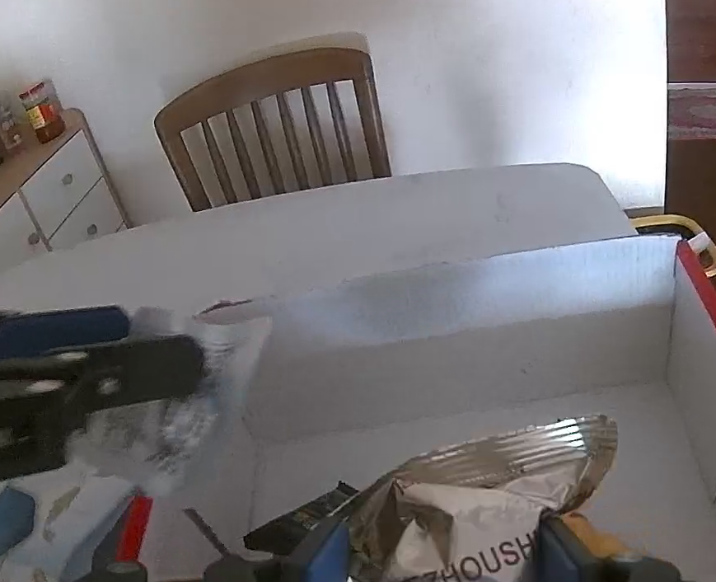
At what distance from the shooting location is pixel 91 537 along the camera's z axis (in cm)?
37.4

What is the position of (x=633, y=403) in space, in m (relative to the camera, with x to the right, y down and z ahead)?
(0.168, 0.066, 0.343)

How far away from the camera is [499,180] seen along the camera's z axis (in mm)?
611

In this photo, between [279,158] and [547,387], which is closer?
[547,387]

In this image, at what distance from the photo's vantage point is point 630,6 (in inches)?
42.02

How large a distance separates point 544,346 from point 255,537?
194 millimetres

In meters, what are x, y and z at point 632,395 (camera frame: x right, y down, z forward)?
(0.169, 0.062, 0.348)

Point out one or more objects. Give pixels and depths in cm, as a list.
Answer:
- white dining table (376, 212): 61.6 cm
- silver foil snack bag (475, 542): 12.5 cm
- red-and-white cardboard box (706, 327): 26.0 cm

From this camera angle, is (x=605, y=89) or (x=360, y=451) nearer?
(x=360, y=451)

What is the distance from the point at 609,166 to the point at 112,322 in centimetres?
129.8

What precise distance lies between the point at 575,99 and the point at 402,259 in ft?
2.909

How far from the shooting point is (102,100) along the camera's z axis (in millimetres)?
1315

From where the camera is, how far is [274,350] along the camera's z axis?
1.156 feet

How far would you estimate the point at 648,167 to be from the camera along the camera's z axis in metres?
1.277

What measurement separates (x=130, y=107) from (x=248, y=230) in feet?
2.873

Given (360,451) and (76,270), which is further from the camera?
(76,270)

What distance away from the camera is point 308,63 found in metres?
1.174

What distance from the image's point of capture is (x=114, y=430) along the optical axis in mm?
175
